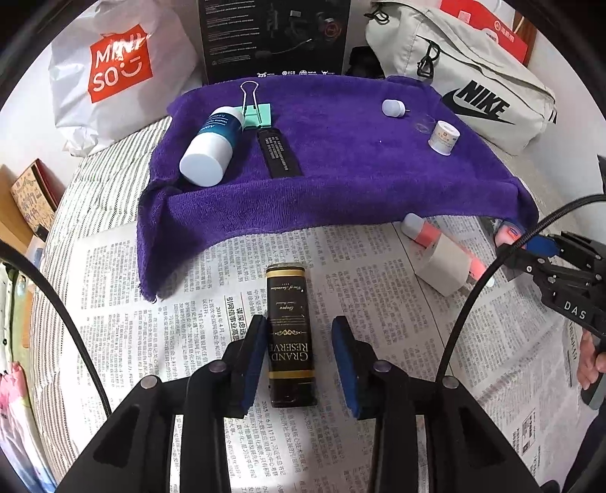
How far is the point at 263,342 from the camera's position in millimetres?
104

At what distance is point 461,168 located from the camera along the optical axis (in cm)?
19.4

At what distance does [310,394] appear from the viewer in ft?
0.336

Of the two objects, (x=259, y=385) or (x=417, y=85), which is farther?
(x=417, y=85)

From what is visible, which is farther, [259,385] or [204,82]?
[204,82]

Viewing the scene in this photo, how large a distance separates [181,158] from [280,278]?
0.412ft

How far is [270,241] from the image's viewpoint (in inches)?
5.86

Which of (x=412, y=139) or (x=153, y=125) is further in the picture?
(x=153, y=125)

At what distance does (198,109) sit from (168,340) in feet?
0.764

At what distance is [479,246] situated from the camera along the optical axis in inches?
6.08

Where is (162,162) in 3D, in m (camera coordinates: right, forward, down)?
(-0.100, 0.136, -0.074)

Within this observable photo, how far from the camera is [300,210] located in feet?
0.448

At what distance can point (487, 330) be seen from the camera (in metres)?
0.121

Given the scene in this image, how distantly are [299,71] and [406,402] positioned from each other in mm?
394

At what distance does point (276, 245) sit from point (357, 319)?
0.068 metres

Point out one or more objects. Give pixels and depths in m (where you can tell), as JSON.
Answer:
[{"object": "small white cap", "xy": [392, 107], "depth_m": 0.218}, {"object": "Miniso bag", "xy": [114, 68]}, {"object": "purple towel", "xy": [341, 171]}, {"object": "black flat bar", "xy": [280, 156], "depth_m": 0.165}, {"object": "black box", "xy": [273, 38]}, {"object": "green binder clip", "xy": [258, 114], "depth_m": 0.195}]

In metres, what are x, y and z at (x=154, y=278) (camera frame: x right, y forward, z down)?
(-0.083, 0.115, 0.009)

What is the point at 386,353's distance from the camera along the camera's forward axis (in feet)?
0.386
